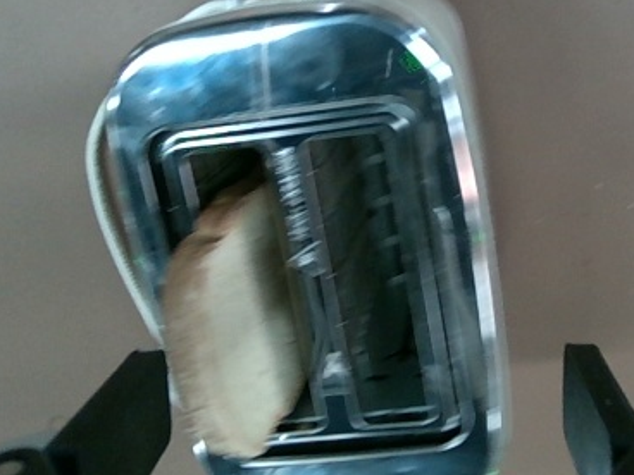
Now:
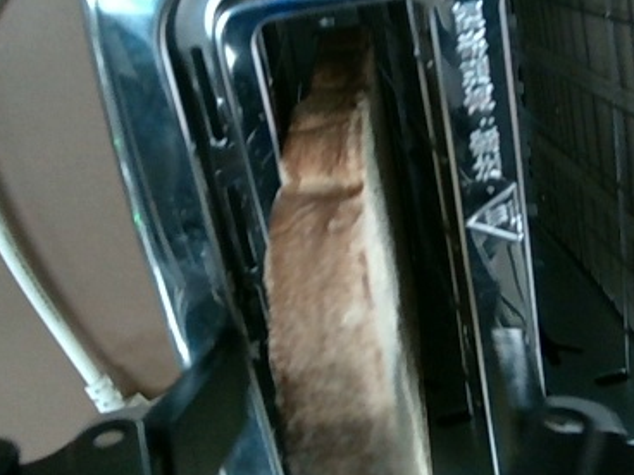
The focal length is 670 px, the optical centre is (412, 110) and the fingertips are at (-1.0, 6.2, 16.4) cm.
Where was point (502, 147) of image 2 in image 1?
[310, 221]
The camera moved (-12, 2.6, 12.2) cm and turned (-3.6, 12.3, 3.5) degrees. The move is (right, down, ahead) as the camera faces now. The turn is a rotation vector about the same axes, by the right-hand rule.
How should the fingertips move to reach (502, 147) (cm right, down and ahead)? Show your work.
In image 1: (310, 221)
Lens distortion: small
Corrected for the turn = (310, 221) rotated by (3.6, -12.3, -3.5) degrees = (163, 194)
Shift in x = 163 − 502 = -339 px
Pixels from centre = 163 − 412 = -249 px
Depth = (focal length × move right − pixels from centre × move ahead) / shift = (670 × (-12) − (-249) × 12.2) / (-339) = (-8040 − (-3037.8)) / (-339) = -5002.2 / (-339) = 14.8 cm
Right of the camera = (x − centre x) × depth / focal length = (502 − 412) × 14.8 / 670 = 2.0 cm
Down from the camera = (y − centre y) × depth / focal length = (147 − 110) × 14.8 / 670 = 0.8 cm
From the fingertips = (right, down, depth) − fingertips = (2.0, 0.8, 14.8) − (-1.0, 6.2, 16.4) = (3.0, -5.4, -1.6) cm
Between the fingers? no
